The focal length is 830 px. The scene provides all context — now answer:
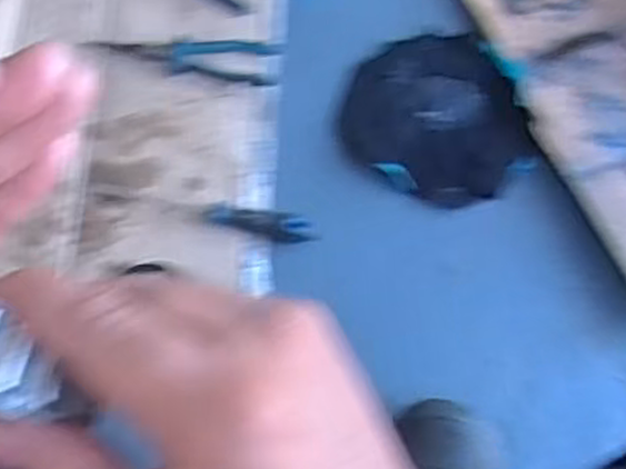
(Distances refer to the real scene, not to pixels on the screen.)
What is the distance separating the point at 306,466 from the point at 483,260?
666 millimetres

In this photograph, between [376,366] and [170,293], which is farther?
[376,366]

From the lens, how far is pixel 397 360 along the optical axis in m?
0.806

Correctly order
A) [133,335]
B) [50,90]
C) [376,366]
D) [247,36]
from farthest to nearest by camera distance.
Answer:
1. [247,36]
2. [376,366]
3. [50,90]
4. [133,335]

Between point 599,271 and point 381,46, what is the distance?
313 mm

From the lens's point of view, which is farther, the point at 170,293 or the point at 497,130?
the point at 497,130

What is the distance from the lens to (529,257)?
0.842 metres

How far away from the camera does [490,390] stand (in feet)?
2.623

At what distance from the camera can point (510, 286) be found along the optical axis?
2.722 ft

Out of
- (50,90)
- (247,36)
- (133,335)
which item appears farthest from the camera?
(247,36)

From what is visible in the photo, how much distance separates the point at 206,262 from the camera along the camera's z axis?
80.1cm

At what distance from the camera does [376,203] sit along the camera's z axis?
84.9 cm

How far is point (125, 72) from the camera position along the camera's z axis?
0.869 meters

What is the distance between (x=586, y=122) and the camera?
892 millimetres

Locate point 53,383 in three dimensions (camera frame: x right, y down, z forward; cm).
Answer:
(-6.6, 3.8, 20.5)

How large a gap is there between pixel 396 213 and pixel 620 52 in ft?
1.078

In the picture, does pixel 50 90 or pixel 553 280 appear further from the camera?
pixel 553 280

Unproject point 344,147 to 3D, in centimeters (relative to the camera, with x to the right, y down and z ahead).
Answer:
(2.8, -9.0, 86.2)

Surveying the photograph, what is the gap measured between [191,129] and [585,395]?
17.60 inches

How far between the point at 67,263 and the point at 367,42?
1.302ft

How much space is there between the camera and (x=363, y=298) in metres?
0.821

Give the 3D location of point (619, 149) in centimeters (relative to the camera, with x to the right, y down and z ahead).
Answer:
(29.9, -8.6, 88.4)

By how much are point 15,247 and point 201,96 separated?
9.53 inches
